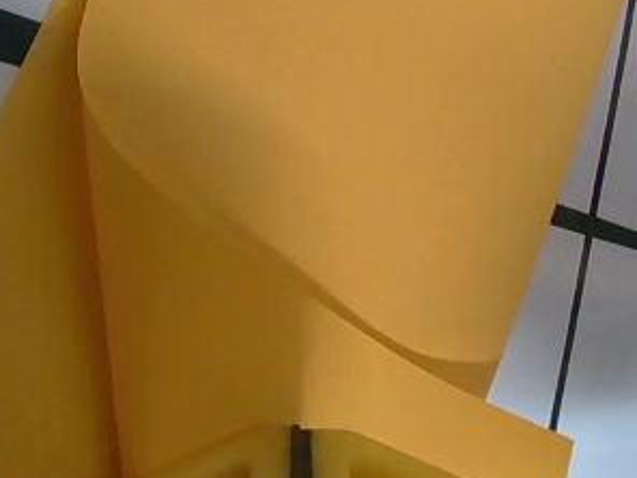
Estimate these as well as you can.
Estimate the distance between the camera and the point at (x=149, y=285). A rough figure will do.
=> 3 inches.
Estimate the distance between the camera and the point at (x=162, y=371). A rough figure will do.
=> 3 inches.
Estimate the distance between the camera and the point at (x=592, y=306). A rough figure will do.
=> 7 inches.
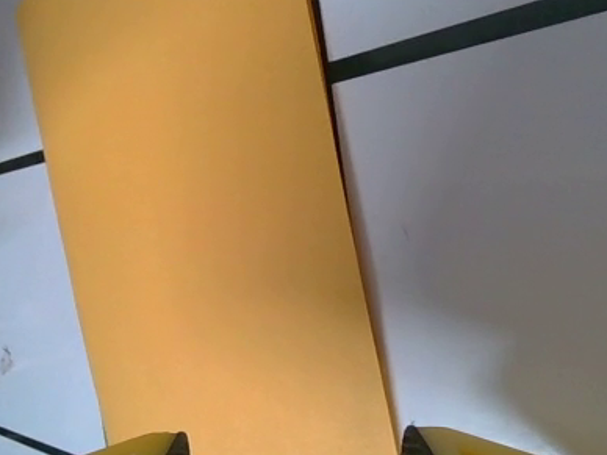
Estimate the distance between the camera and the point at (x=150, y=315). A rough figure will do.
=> 6 inches.
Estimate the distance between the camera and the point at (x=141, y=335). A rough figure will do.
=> 7 inches.
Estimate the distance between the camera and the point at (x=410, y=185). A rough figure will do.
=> 4 inches.
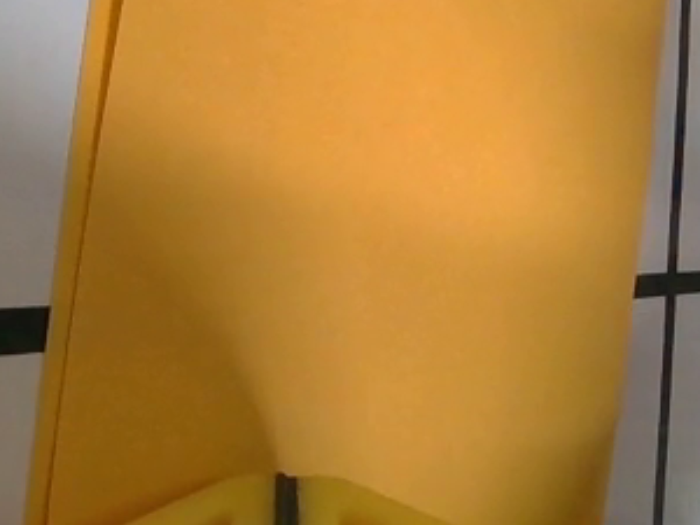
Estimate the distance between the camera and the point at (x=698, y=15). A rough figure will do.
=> 7 inches.
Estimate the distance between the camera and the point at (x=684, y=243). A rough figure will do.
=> 7 inches.
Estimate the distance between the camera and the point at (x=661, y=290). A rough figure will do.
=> 6 inches.
